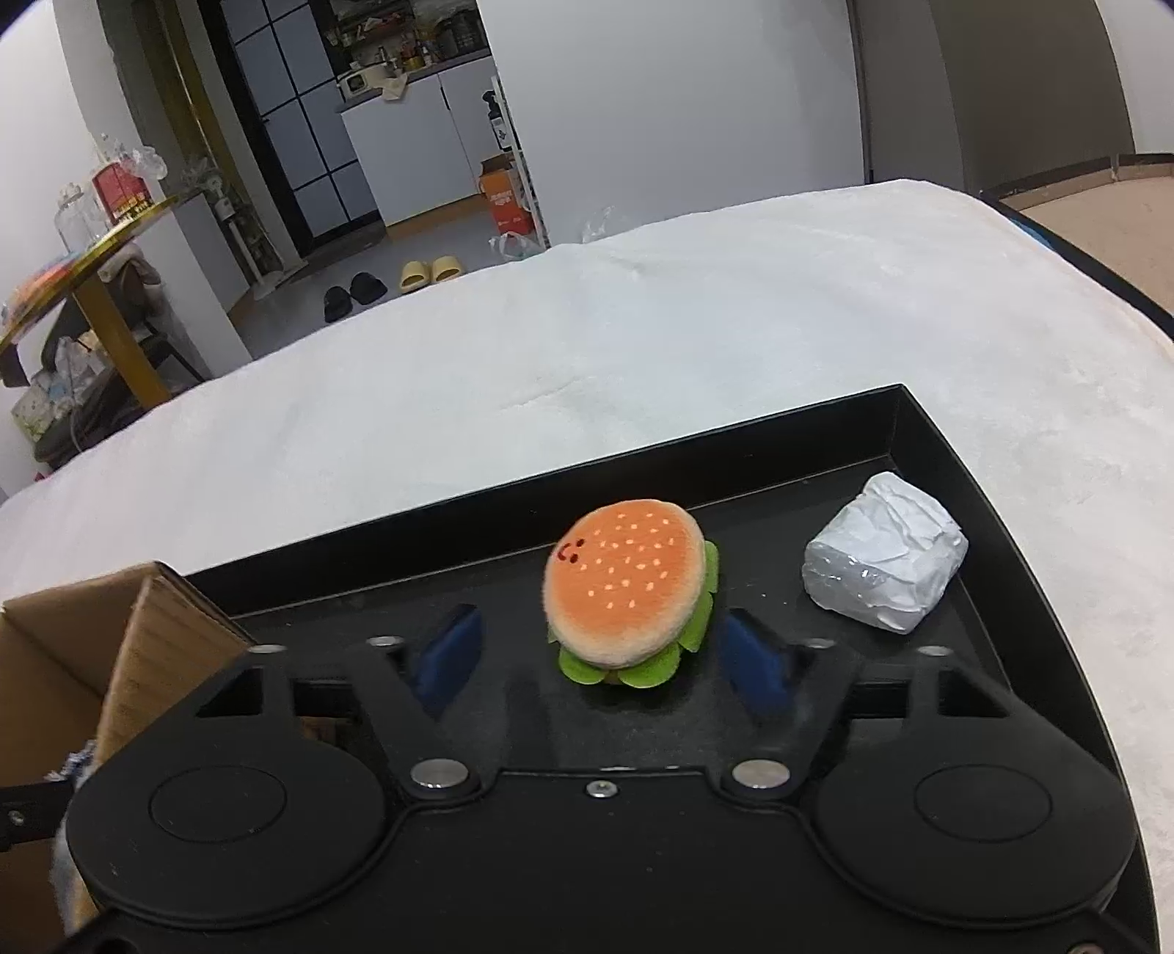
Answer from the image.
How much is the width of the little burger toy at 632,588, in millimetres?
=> Probably around 50 millimetres.
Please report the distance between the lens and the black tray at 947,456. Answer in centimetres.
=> The depth is 15.2 centimetres.
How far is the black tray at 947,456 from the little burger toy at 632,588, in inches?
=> approx 4.3 inches
